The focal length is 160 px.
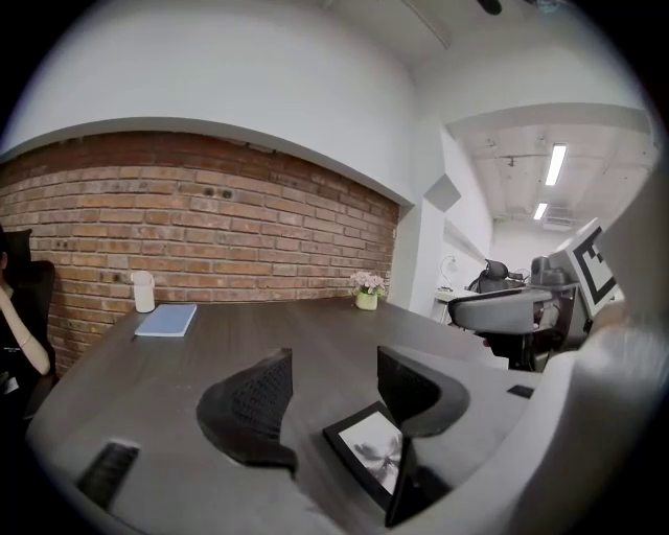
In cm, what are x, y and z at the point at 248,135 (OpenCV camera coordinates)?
(-33.4, -50.8, 45.1)

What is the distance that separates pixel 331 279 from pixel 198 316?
2.088ft

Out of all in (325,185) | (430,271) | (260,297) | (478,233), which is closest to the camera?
(260,297)

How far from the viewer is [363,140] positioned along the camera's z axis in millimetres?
703

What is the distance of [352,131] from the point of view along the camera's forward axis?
659 millimetres

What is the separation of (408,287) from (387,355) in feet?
3.53

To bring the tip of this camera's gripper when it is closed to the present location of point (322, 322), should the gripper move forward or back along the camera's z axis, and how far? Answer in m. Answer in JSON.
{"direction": "forward", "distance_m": 0.448}

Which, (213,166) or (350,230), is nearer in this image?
(213,166)

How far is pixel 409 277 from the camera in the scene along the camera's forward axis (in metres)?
1.04

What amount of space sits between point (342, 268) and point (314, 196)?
0.41m

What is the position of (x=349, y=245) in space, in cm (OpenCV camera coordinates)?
(8.1, -13.2, 90.5)

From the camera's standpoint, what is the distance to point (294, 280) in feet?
2.44

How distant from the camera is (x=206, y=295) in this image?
1.754 feet

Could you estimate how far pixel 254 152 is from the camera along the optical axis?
555 mm

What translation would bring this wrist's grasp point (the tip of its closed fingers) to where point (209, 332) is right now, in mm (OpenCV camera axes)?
(-361, 130, 244)

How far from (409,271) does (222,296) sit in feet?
3.59

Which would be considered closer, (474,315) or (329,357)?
(474,315)

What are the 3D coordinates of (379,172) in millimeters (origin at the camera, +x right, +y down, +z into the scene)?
(248, -534, 792)

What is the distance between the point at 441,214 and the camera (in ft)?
3.76

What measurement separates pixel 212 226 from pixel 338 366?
658mm

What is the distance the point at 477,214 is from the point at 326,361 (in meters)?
3.32

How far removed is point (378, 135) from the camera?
0.76 metres

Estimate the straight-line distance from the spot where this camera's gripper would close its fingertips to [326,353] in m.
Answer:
0.32

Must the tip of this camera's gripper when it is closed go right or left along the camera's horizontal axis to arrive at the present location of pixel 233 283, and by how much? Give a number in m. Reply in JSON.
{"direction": "left", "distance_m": 0.436}

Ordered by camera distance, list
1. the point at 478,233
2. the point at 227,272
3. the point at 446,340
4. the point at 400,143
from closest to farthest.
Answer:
the point at 446,340, the point at 227,272, the point at 400,143, the point at 478,233

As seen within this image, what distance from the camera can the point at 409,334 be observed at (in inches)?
20.31

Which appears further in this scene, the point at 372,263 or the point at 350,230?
the point at 372,263
